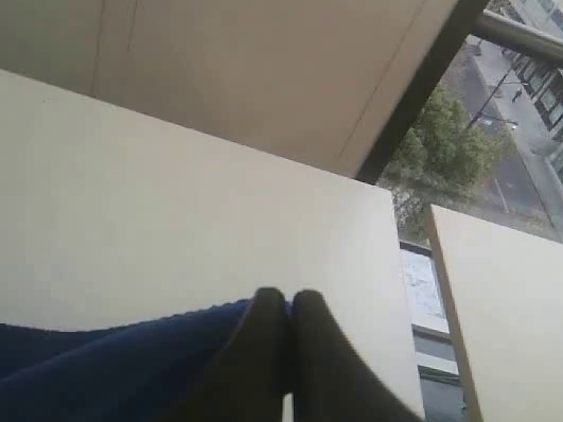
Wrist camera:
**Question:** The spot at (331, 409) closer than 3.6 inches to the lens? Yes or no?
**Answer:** Yes.

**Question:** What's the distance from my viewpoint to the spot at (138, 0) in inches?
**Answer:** 31.3

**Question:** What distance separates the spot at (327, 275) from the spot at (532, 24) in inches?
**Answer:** 34.4

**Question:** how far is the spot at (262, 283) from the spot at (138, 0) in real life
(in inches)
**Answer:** 19.2

